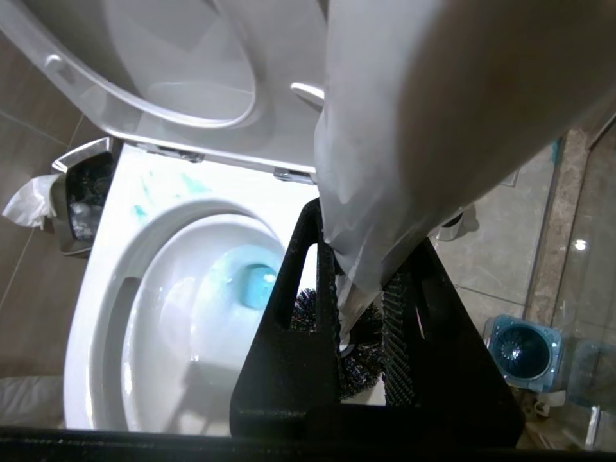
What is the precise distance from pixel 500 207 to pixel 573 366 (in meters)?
0.373

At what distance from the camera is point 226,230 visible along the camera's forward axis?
659mm

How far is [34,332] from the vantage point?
909 mm

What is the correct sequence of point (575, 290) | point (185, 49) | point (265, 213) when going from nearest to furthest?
1. point (185, 49)
2. point (265, 213)
3. point (575, 290)

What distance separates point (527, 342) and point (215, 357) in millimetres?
509

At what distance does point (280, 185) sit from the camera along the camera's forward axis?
1.810 feet

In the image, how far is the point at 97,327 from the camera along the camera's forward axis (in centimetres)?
58.7

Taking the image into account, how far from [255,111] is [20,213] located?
25.58 inches

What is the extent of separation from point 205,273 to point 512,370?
53.1cm

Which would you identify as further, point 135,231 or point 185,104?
point 135,231

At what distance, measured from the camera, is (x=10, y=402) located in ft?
2.577

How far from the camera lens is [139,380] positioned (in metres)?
0.630

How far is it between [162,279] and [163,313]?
0.058m

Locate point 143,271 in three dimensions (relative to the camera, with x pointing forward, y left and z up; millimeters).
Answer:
(650, 260, -64)

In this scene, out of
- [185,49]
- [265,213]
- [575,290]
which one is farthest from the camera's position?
[575,290]

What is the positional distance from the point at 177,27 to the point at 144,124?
0.186m

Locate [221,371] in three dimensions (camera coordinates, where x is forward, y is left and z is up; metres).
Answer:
(0.676, 0.143, -0.230)

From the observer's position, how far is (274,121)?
0.424m

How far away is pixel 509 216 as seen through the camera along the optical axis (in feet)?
2.880

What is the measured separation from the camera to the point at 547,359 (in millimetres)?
626

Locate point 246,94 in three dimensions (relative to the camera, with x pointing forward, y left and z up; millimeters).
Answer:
(409, 61, 137)

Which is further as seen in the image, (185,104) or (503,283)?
(503,283)
